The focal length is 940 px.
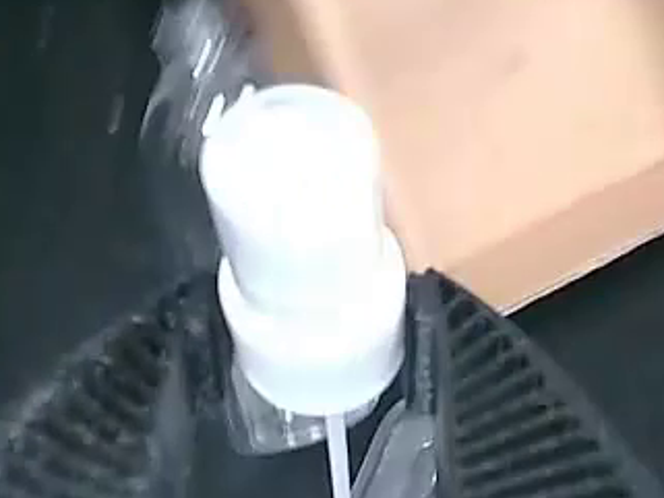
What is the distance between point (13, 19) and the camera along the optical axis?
9.46 inches

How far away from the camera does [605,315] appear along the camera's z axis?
11.82 inches

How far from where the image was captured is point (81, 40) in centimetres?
24.6

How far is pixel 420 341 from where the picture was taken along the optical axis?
0.390 feet

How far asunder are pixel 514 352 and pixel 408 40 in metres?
0.175

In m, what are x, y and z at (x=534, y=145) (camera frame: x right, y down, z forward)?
(0.062, -0.032, 0.285)

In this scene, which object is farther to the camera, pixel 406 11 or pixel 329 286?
pixel 406 11

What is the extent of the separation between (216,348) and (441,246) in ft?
0.525

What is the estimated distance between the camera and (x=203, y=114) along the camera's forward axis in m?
0.255

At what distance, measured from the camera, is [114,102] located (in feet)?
0.819

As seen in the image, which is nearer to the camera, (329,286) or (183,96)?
(329,286)

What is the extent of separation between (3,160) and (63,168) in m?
0.015

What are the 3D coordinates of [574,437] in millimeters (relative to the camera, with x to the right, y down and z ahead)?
(25, 19, 100)

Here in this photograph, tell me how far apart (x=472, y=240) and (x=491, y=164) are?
2.4cm

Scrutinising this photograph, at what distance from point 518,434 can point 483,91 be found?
7.58 inches

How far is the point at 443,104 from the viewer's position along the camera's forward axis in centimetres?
27.6

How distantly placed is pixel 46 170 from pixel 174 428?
0.513ft

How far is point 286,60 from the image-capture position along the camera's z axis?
229mm

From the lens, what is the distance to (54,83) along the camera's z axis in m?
0.245

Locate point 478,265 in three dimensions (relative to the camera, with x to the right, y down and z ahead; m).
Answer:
(0.042, 0.005, 0.269)
